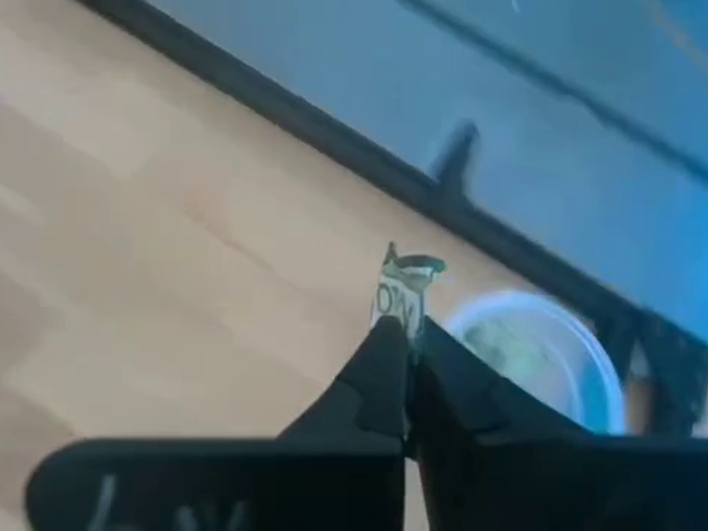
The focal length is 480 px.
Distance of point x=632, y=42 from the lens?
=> 177.8 centimeters.
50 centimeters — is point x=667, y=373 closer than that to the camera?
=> Yep.
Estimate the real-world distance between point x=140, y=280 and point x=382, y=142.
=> 19.8 centimeters.
